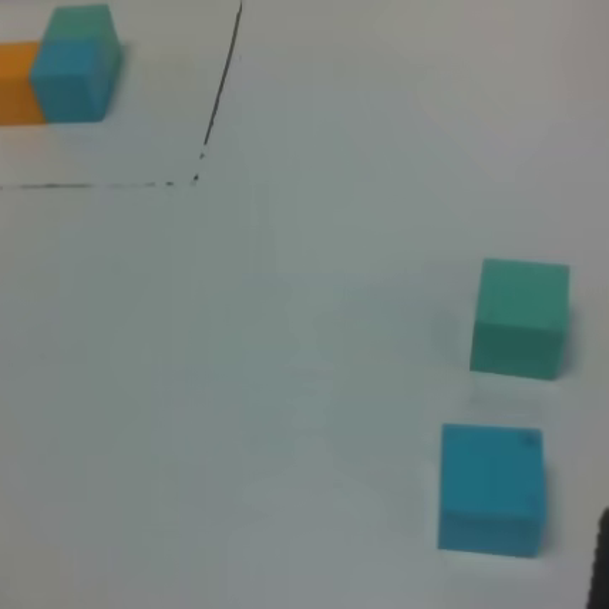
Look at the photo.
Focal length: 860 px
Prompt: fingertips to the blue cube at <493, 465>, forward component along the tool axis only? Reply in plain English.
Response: 8.0 inches ahead.

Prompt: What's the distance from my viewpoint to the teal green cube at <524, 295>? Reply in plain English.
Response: Close to 15.7 inches.

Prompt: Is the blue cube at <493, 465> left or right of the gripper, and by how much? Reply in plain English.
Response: 4.1 inches to the right or so.

